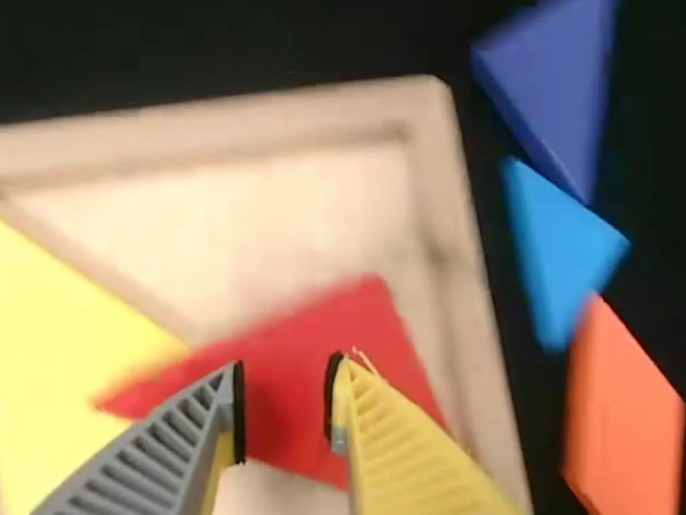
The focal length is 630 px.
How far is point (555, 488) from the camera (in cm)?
15.7
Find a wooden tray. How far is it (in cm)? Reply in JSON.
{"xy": [209, 211], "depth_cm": 14.7}
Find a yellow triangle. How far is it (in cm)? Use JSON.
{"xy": [55, 338], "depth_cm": 13.8}
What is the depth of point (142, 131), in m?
0.143
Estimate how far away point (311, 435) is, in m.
0.145
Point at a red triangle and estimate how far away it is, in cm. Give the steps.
Position in the image: (286, 350)
Edge pixels: (238, 336), (302, 474)
Size in the image = sqrt((302 - 238)^2 + (474 - 336)^2) = 152 px
True size ≈ 3.5 cm
Distance from the camera = focal length * true size / size in the image = 630 * 3.5 / 152 = 14.5 cm
